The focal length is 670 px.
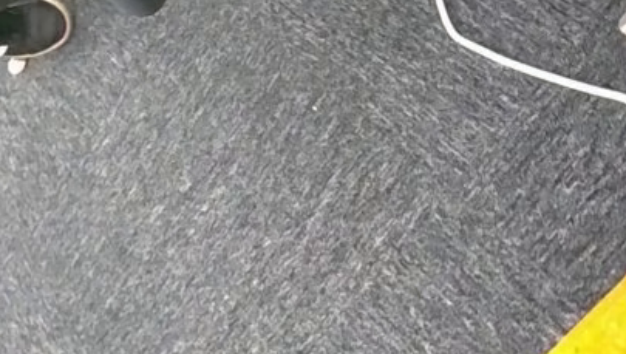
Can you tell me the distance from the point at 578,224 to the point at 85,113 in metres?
0.718

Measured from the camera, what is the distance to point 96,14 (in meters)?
1.013

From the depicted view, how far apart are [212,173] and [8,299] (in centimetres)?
48.4

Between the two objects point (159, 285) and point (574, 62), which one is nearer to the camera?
point (574, 62)

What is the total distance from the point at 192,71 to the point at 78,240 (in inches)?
12.30

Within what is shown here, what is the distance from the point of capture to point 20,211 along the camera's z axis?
106.4 cm

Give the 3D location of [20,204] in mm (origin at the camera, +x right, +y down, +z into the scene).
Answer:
(-481, 46, 1067)

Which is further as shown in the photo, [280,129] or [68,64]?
[68,64]

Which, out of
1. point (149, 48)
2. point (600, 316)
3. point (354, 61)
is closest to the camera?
point (600, 316)

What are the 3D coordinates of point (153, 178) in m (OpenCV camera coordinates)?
(-0.214, 0.003, 0.886)

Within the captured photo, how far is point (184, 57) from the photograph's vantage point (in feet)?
2.903

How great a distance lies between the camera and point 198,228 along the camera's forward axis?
0.824 m

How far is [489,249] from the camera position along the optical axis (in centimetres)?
60.6

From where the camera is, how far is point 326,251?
0.707m

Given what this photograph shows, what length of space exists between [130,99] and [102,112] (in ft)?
0.207

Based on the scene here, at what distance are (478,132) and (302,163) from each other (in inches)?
7.86

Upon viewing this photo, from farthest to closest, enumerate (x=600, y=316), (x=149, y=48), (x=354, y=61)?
(x=149, y=48)
(x=354, y=61)
(x=600, y=316)

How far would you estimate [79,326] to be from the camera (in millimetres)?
939

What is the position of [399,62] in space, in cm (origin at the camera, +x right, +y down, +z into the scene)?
(8.6, -11.5, 69.5)

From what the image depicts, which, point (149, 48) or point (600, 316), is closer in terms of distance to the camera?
point (600, 316)

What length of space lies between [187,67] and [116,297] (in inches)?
12.89

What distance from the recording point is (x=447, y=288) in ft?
2.043

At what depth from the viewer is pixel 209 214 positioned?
81.8cm
